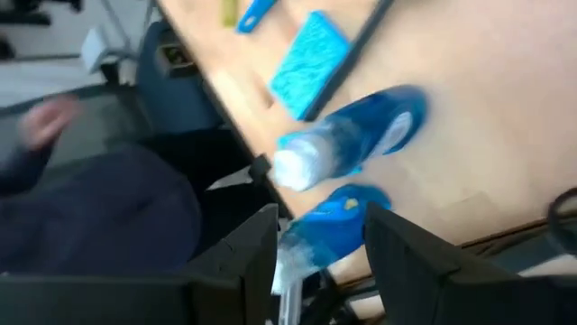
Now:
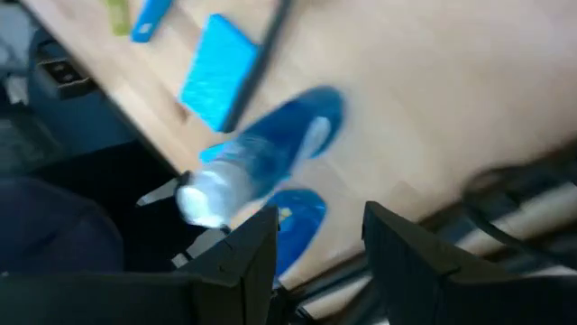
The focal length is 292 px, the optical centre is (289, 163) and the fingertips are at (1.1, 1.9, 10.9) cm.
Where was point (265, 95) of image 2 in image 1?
[349, 89]
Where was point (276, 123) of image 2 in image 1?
[360, 109]
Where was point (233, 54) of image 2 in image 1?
[325, 48]
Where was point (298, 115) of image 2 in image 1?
[383, 106]
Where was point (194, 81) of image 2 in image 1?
[285, 71]
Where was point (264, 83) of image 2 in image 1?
[350, 78]
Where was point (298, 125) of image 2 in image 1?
[382, 116]
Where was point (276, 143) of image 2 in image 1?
[361, 128]
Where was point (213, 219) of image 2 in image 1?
[301, 182]
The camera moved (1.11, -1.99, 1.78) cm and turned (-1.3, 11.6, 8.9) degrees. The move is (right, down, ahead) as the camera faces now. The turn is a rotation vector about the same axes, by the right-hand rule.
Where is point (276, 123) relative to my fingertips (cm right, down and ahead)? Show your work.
In image 1: (360, 109)
Lens distortion: small
Corrected for the turn = (360, 109) rotated by (1.3, -11.6, -8.9) degrees = (291, 98)
Shift in y = 98 - 123 = -25 px
Pixels from centre = 98 - 163 = -65 px
Depth = (focal length * move down - pixels from centre * move ahead) / shift = (292 * (-1.99) - (-65) * 1.78) / (-25) = (-581.08 - (-115.7)) / (-25) = -465.38 / (-25) = 18.6 cm
Right of the camera = (x - centre x) * depth / focal length = (276 - 289) * 18.6 / 292 = -0.8 cm
Down from the camera = (y - centre y) * depth / focal length = (123 - 163) * 18.6 / 292 = -2.5 cm
Offset = (right, down, depth) - fingertips = (-0.8, -2.5, 18.6) - (1.1, 1.9, 10.9) = (-1.9, -4.4, 7.7) cm
Between the fingers? no
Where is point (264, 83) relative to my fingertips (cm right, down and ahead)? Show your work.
In image 1: (350, 78)
Lens distortion: small
Corrected for the turn = (350, 78) rotated by (1.3, -11.6, -8.9) degrees = (276, 68)
Shift in y = 68 - 83 = -15 px
Pixels from centre = 68 - 163 = -95 px
Depth = (focal length * move down - pixels from centre * move ahead) / shift = (292 * (-1.99) - (-95) * 1.78) / (-15) = (-581.08 - (-169.1)) / (-15) = -411.98 / (-15) = 27.5 cm
Right of the camera = (x - centre x) * depth / focal length = (264 - 289) * 27.5 / 292 = -2.4 cm
Down from the camera = (y - centre y) * depth / focal length = (83 - 163) * 27.5 / 292 = -7.5 cm
Offset = (right, down, depth) - fingertips = (-2.4, -7.5, 27.5) - (1.1, 1.9, 10.9) = (-3.5, -9.4, 16.6) cm
Between the fingers? no
